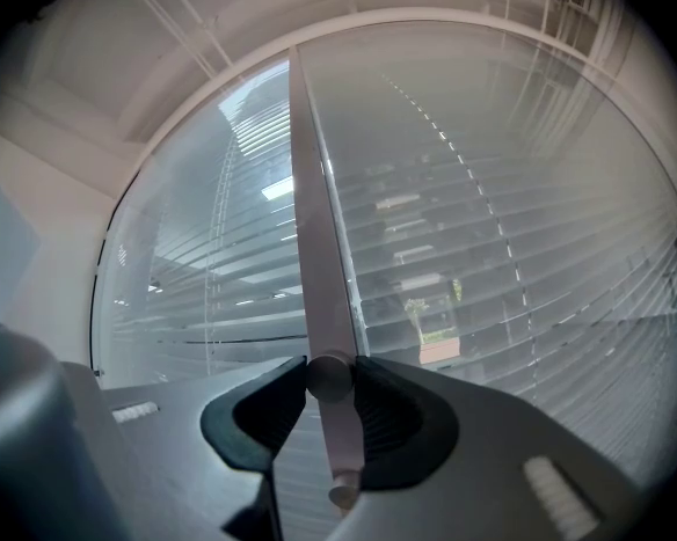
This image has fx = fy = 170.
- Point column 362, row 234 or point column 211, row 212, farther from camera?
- Point column 211, row 212.
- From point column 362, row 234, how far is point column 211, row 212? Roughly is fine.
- About 0.24m.
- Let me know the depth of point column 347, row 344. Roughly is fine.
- About 0.10m.
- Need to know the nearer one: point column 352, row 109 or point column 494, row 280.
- Point column 494, row 280.
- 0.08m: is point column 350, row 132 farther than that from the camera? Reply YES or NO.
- YES.
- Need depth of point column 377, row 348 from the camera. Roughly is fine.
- About 0.13m.
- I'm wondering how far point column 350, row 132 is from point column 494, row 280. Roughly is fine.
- About 0.22m.
